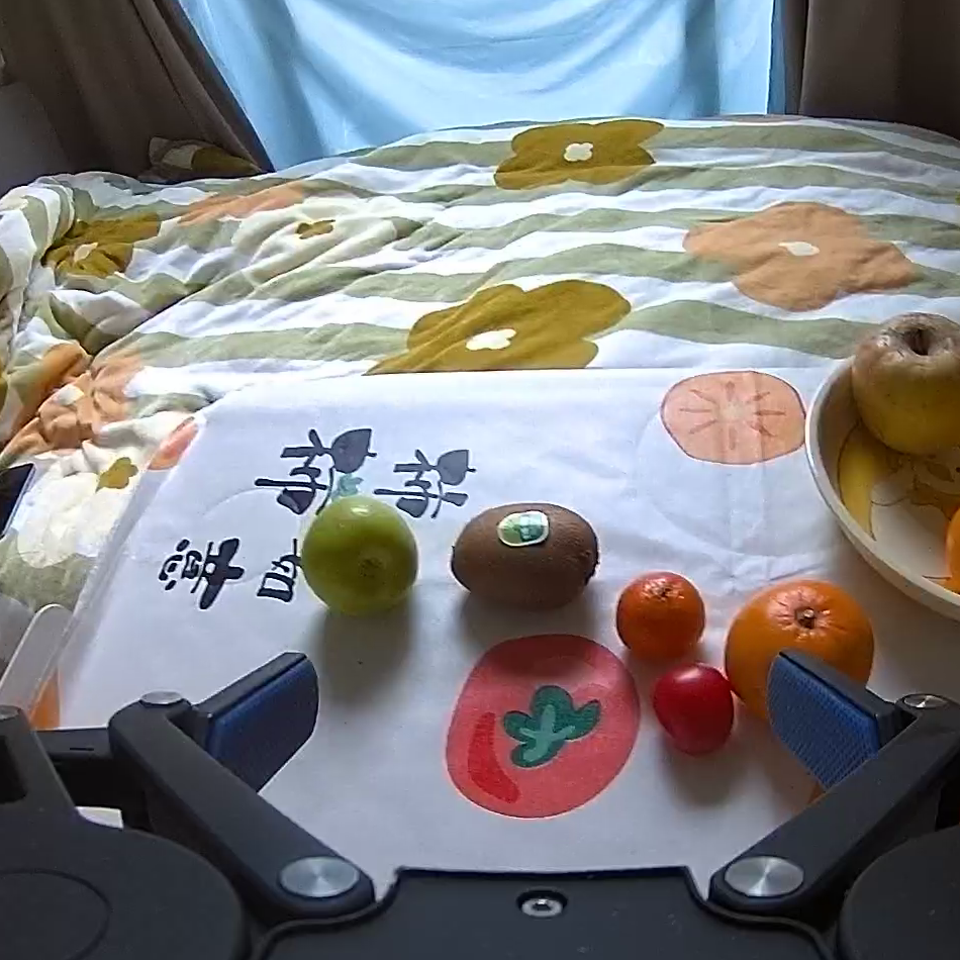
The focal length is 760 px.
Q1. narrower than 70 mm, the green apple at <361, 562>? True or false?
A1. True

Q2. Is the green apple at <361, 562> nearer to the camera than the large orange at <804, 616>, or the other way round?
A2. large orange

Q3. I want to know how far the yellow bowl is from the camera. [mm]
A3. 340

